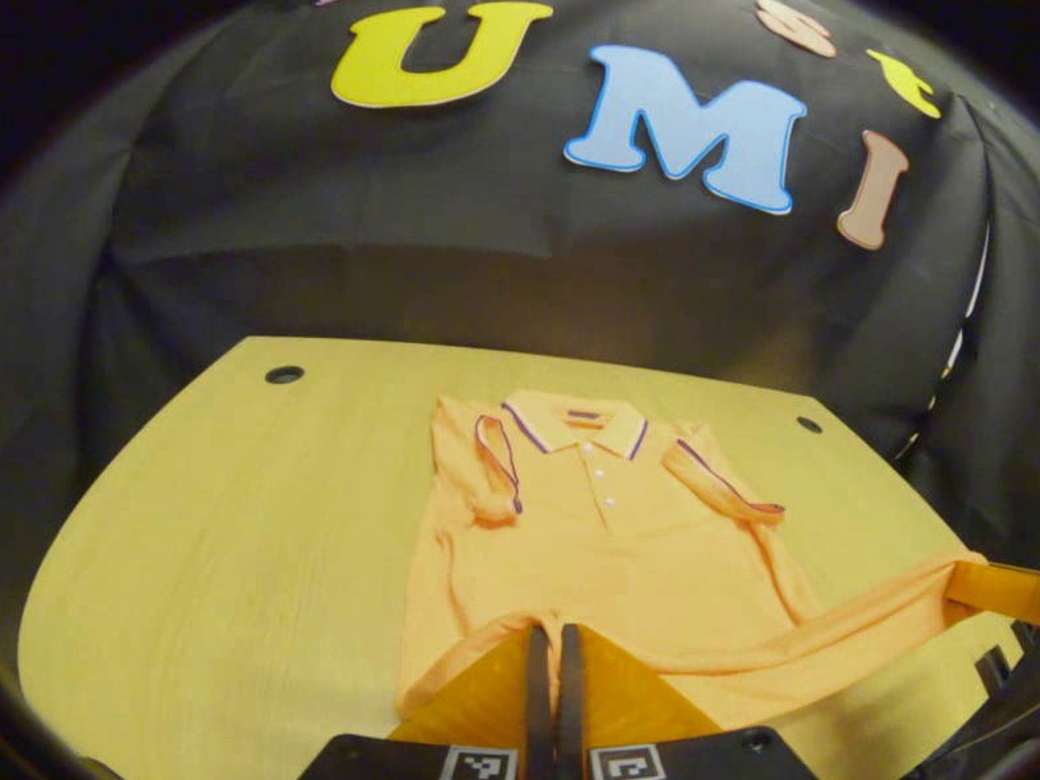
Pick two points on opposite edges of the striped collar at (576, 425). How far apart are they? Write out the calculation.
True size ≈ 16.4 cm
Edge pixels: (514, 418), (644, 433)
Size in the image = sqrt((644 - 514)^2 + (433 - 418)^2) = 131 px
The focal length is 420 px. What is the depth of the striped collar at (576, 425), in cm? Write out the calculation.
Depth = focal length * true size / size in the image = 420 * 16.4 / 131 = 52.6 cm
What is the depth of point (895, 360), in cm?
73.2
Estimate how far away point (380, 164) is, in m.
0.469
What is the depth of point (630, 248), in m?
0.591
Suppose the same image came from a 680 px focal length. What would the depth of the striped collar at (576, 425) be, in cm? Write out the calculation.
Depth = focal length * true size / size in the image = 680 * 16.4 / 131 = 85.1 cm
